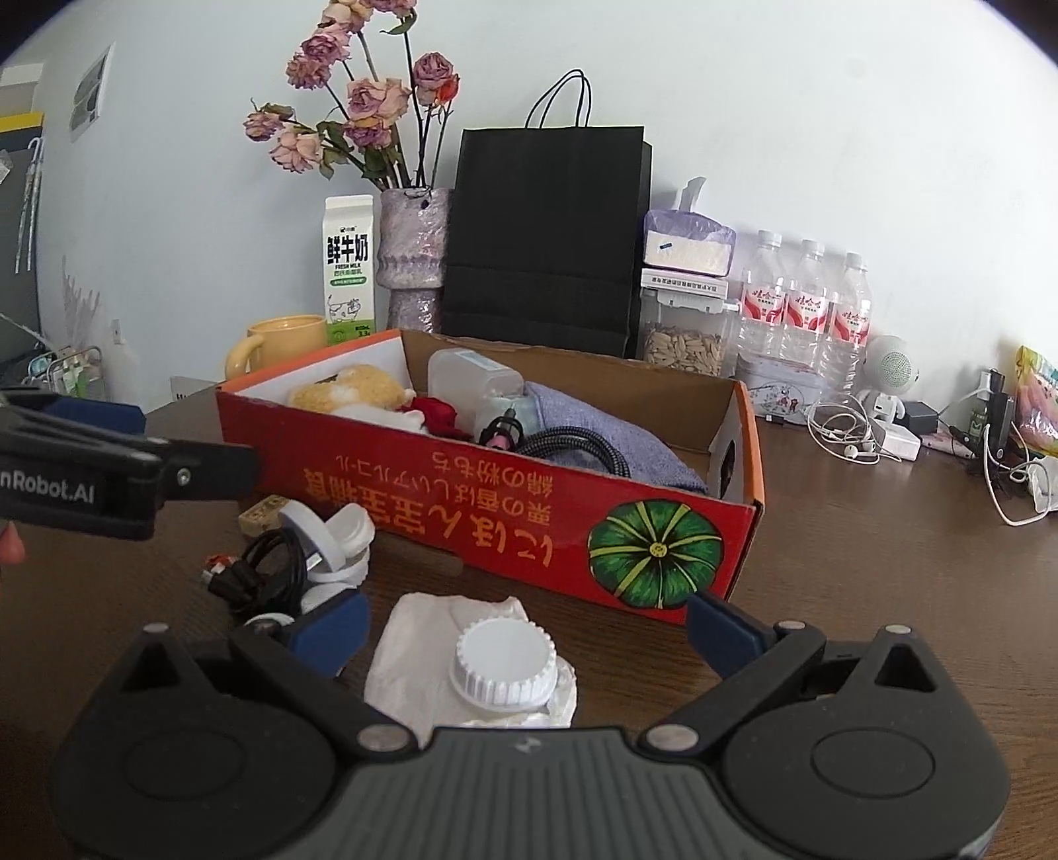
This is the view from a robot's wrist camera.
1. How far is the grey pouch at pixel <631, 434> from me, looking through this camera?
It's roughly 31.6 centimeters from the lens.
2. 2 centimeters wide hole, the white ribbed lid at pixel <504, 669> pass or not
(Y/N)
N
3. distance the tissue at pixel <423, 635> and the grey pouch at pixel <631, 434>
I get 18.9 centimeters.
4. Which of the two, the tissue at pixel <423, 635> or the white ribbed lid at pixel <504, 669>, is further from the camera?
The tissue, by depth.
